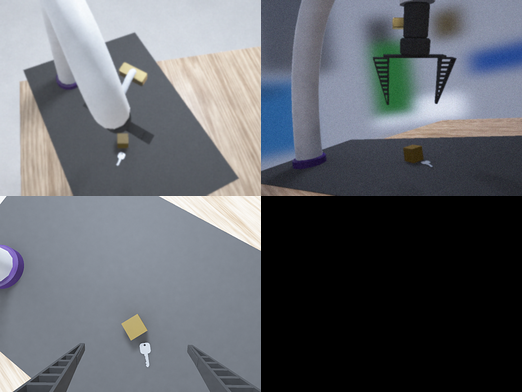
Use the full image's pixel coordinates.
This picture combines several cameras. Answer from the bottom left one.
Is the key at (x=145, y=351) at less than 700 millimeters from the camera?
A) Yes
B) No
A
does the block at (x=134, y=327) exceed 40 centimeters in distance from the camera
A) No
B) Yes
A
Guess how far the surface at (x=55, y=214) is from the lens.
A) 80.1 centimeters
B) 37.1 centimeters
B
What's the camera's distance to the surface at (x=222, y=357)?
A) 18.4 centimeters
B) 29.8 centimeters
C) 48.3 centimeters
B
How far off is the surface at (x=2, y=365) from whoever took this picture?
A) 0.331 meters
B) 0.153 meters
A
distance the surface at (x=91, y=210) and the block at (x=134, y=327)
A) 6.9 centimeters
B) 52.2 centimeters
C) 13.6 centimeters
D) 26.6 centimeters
D
